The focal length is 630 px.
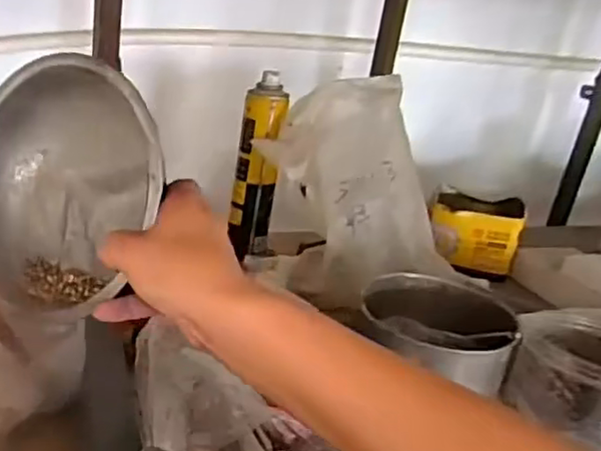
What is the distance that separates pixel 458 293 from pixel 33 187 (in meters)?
0.401

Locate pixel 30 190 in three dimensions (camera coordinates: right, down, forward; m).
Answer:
(-0.216, -0.029, 0.475)

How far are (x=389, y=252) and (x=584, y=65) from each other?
67.9cm

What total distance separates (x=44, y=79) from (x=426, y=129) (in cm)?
95.9

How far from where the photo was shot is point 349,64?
107.5 cm

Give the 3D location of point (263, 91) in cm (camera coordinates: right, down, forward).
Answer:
(-5.0, -15.7, 77.0)

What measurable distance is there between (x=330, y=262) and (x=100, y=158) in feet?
1.110

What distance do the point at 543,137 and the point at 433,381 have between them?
43.53 inches

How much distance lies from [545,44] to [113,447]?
1.131m

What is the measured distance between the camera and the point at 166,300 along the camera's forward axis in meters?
0.333

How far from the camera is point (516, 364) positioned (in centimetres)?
63.1

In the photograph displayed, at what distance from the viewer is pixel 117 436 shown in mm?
408

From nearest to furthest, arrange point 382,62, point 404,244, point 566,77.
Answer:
1. point 404,244
2. point 382,62
3. point 566,77

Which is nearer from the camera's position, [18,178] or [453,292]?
[18,178]

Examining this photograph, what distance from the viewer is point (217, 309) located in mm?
322

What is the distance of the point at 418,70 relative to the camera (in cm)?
130.4

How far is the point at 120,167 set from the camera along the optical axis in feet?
1.497

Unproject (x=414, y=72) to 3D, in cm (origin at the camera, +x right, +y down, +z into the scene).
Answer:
(19.4, -28.3, 130.7)

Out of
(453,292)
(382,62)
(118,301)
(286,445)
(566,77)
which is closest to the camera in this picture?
(118,301)

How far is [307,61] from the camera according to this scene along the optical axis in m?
1.019

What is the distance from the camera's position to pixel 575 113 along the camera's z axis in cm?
127.5

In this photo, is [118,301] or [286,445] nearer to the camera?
[118,301]

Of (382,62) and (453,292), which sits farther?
(382,62)
